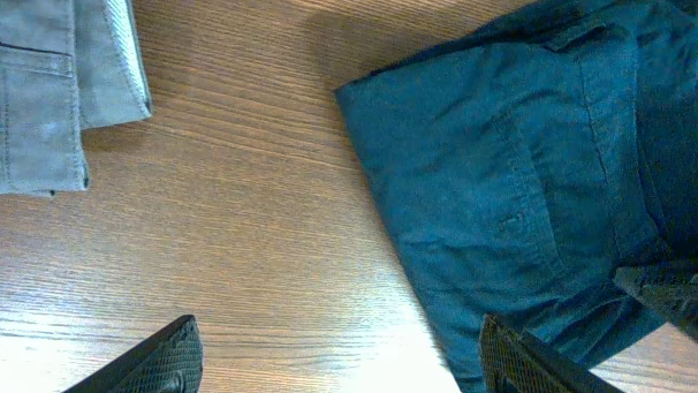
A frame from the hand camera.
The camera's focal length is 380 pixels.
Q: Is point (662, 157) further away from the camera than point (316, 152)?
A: Yes
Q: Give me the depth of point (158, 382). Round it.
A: 7 cm or so.
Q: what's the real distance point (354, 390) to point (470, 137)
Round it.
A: It's about 23 cm.
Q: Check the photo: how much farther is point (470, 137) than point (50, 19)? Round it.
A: It's 10 cm deeper.
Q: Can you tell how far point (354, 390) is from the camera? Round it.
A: That's 32 cm.
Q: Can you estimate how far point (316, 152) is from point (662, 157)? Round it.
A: 30 cm
